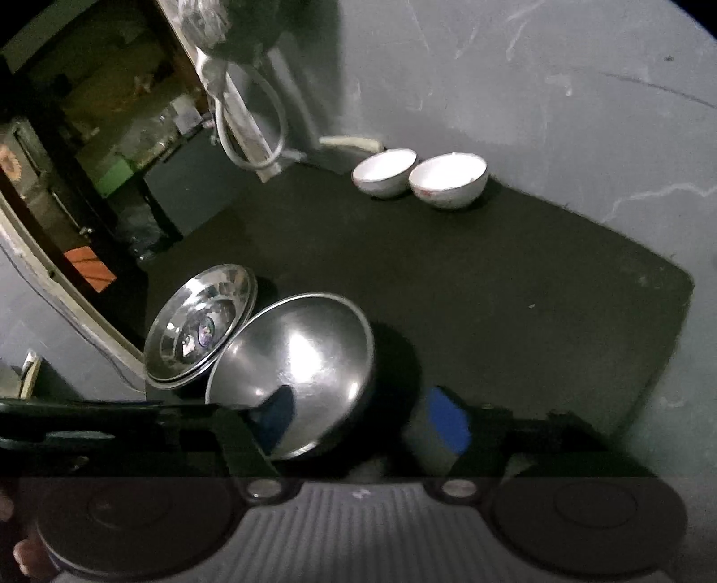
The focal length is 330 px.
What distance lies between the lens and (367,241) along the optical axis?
33.3cm

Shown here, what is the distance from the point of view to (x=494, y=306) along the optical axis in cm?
22.2

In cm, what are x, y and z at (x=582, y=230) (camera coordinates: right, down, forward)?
(18.7, -7.4, 23.0)

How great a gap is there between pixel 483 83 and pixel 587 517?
323 millimetres

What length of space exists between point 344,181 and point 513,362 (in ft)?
1.212

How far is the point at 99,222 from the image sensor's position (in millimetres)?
1224

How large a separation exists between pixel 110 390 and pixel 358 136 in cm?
107.3

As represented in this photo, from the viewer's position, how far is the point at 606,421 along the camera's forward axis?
139mm

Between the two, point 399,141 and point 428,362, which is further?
point 399,141

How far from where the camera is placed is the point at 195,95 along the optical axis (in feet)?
4.607

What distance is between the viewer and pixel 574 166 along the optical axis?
0.216m

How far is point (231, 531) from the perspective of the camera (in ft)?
0.136

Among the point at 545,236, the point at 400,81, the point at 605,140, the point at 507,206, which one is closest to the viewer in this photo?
the point at 605,140

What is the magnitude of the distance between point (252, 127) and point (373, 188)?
0.610 meters

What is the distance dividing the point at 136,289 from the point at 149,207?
487 millimetres

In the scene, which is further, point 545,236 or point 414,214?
point 414,214

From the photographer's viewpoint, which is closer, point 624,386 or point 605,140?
point 624,386

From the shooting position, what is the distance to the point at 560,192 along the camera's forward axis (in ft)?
0.823

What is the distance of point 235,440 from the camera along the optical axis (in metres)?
0.075

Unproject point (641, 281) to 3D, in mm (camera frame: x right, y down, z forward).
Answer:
(202, -26, 176)

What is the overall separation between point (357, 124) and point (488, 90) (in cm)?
31.7

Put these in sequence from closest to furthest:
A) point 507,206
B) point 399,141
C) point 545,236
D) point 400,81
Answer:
point 545,236 → point 507,206 → point 400,81 → point 399,141

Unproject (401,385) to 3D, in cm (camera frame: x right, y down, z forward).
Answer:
(2.6, 4.4, 21.3)
